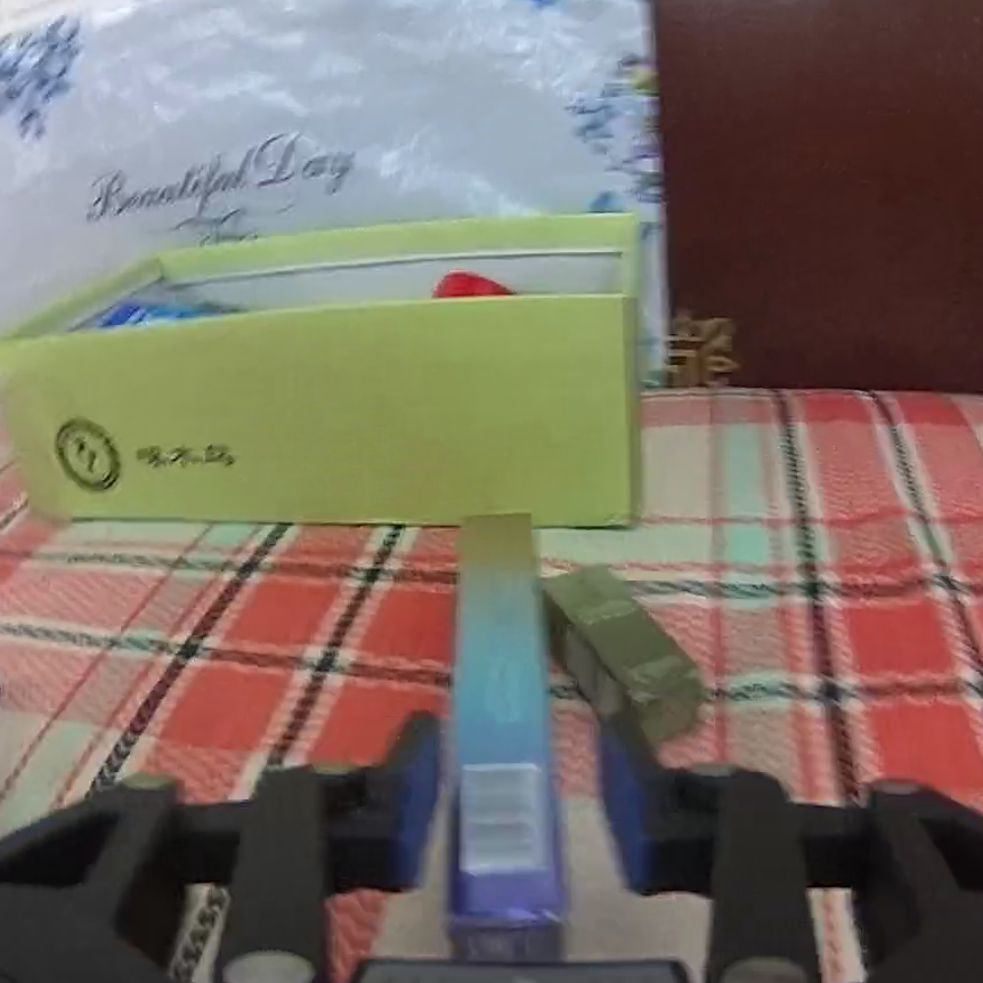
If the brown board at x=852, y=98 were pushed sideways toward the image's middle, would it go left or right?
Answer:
Left.
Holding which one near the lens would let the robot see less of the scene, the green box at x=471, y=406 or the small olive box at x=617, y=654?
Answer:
The green box.
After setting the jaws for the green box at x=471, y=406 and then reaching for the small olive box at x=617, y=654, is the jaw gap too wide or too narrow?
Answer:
Too wide.
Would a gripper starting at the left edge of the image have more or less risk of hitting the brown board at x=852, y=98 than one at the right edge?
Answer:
Less.
